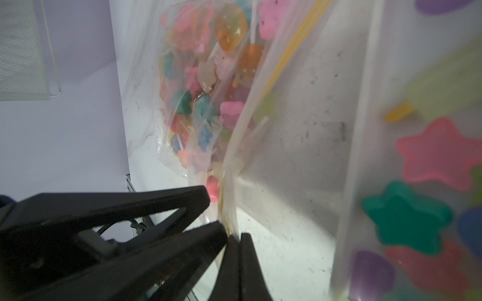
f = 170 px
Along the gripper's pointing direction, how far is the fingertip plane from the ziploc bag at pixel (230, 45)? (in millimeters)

62

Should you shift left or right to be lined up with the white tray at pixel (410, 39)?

right

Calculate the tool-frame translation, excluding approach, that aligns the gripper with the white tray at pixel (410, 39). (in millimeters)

right by 60 / up by 93

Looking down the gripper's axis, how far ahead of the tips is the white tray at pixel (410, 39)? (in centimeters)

0.6

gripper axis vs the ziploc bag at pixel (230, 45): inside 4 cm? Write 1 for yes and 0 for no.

0

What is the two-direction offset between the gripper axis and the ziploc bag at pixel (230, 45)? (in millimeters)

left by 6 / up by 94

